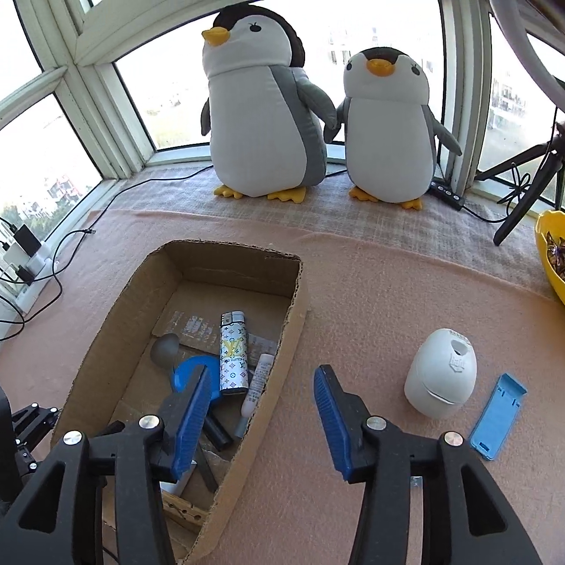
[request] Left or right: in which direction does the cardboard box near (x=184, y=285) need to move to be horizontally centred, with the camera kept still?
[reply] right
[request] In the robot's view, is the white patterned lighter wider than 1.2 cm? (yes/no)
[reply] yes
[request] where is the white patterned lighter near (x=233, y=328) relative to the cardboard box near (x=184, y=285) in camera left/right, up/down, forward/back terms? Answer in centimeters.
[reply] right 6.5 cm, then down 4.4 cm, then back 6.4 cm
